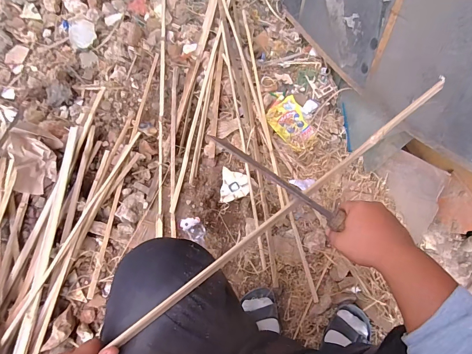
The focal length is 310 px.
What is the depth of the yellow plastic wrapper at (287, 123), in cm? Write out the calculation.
Opposite edges: (274, 101), (308, 147)
True size: about 17.2 cm
Apparent size = sqrt((308 - 274)^2 + (147 - 101)^2) = 57 px
Depth = focal length * true size / apparent size = 310 * 17.2 / 57 = 93.5 cm
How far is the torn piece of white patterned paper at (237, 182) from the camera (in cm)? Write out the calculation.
Opposite edges: (225, 166), (225, 203)
True size: about 10.6 cm
Apparent size = 203 - 166 = 37 px
Depth = focal length * true size / apparent size = 310 * 10.6 / 37 = 88.8 cm
